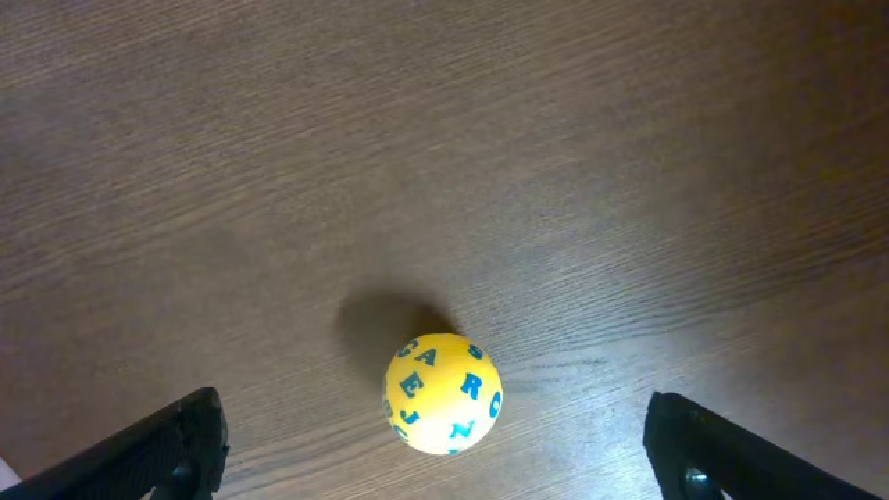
Does the yellow ball at [442, 389] measure wider than 35 millimetres across? Write 1 for yes and 0 for no. 1
